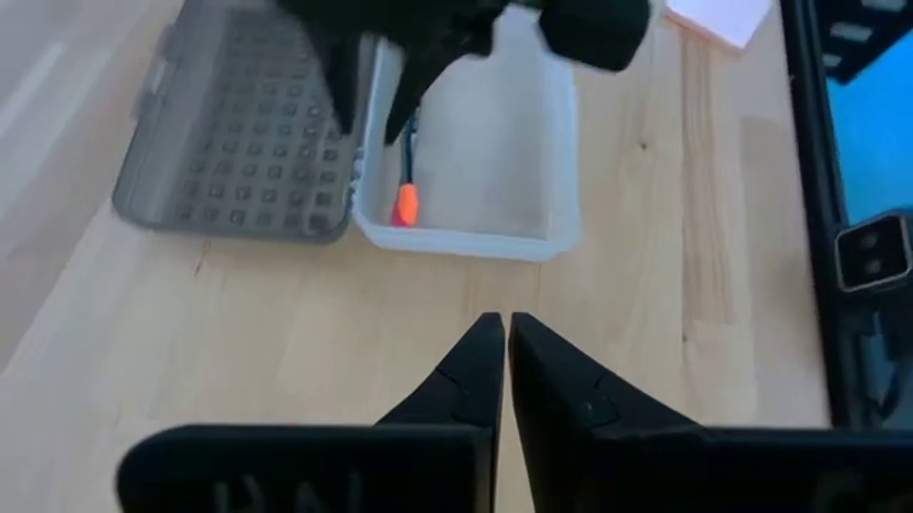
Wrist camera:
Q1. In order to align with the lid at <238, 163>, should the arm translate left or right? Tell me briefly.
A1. The lid at <238, 163> lies to the gripper's left.

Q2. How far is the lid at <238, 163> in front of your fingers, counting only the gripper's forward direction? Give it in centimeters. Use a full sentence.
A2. Moving straight along its axis, the tool tip reaches the level of the lid at <238, 163> after 20.5 centimeters.

